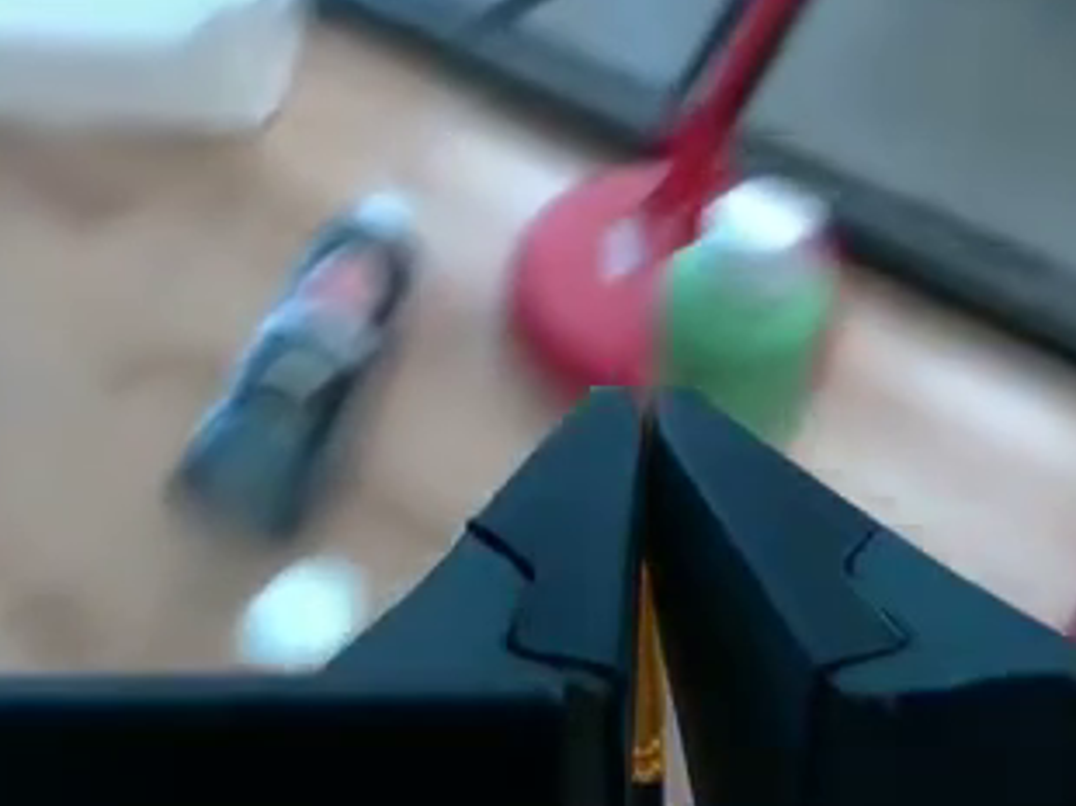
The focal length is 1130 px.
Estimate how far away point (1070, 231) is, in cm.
185.4
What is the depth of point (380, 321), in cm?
45.7
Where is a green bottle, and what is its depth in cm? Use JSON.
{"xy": [751, 297], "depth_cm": 31.7}
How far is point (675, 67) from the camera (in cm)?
217.3
